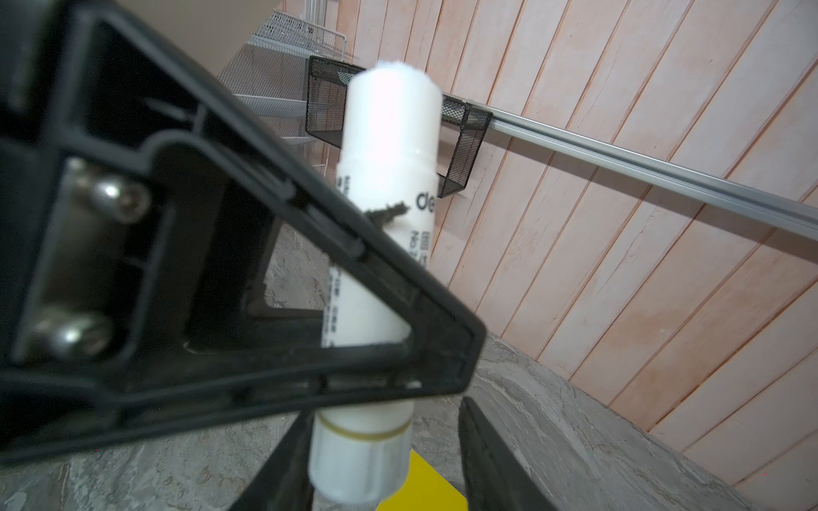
Is the white glue stick seen at (384, 146) positioned less than 0.05 metres from the arm's fingertips? (Y/N)
=> N.
